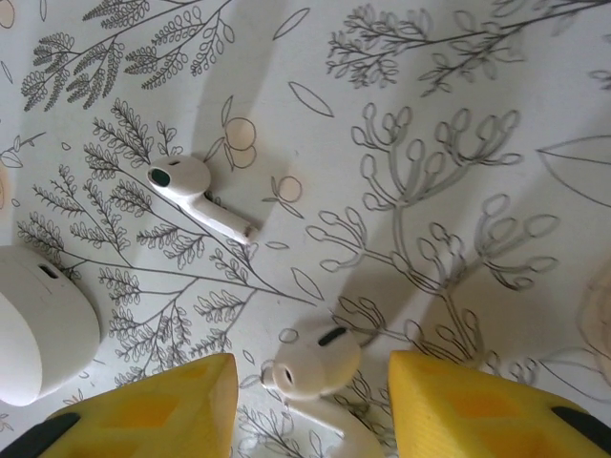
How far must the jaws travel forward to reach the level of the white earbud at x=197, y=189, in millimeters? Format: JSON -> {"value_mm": 23}
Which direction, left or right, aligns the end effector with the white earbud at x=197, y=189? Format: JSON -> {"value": "left"}
